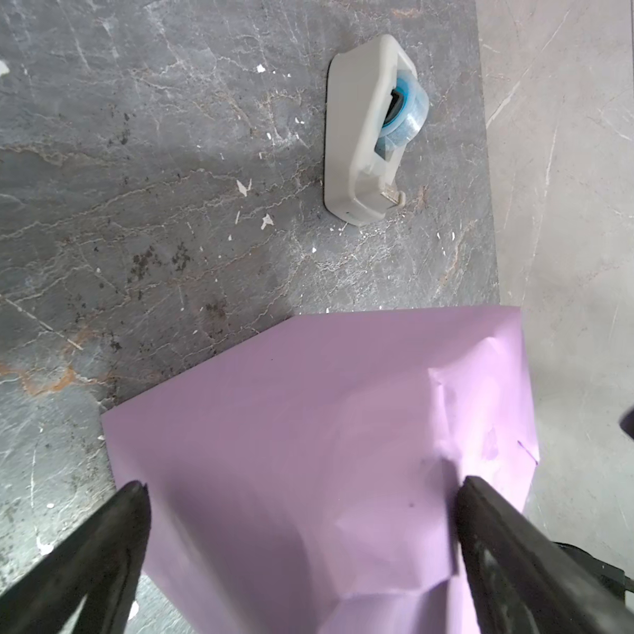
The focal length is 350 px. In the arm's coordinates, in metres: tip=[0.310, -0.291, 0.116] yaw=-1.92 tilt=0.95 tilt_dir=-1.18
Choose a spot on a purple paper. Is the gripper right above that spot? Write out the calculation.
Purple paper: at (304, 452)
Spot straight below the gripper: (302, 504)
Offset right in the picture ≈ -0.009 m
Offset up in the picture ≈ 0.015 m
Picture right, in the arm's axes = (cos(yaw), sin(yaw)) = (cos(-1.92), sin(-1.92)) = (-0.342, -0.940)
Picture up, in the arm's axes = (-sin(yaw), cos(yaw)) = (0.940, -0.342)
Move = offset right × picture right + offset up × picture up = -0.009 × (-0.342, -0.940) + 0.015 × (0.940, -0.342) = (0.017, 0.003) m
Goal = tip + move = (0.310, -0.291) + (0.017, 0.003) = (0.327, -0.288) m
Length of the move = √(0.017² + 0.003²) = 0.017 m
Lined up (within 0.02 m)? 0.017 < 0.02, so yes
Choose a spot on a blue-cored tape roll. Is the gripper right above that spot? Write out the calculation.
Blue-cored tape roll: at (409, 100)
Spot straight below the gripper: (302, 504)
Offset right in the picture ≈ 0.144 m
Offset up in the picture ≈ 0.196 m
Picture right, in the arm's axes = (cos(yaw), sin(yaw)) = (cos(-1.92), sin(-1.92)) = (-0.342, -0.940)
Picture up, in the arm's axes = (-sin(yaw), cos(yaw)) = (0.940, -0.342)
Move = offset right × picture right + offset up × picture up = 0.144 × (-0.342, -0.940) + 0.196 × (0.940, -0.342) = (0.135, -0.202) m
Goal = tip + move = (0.310, -0.291) + (0.135, -0.202) = (0.445, -0.493) m
Length of the move = √(0.135² + (-0.202)²) = 0.243 m
Lined up (within 0.02 m)? 0.243 ≥ 0.02, so no
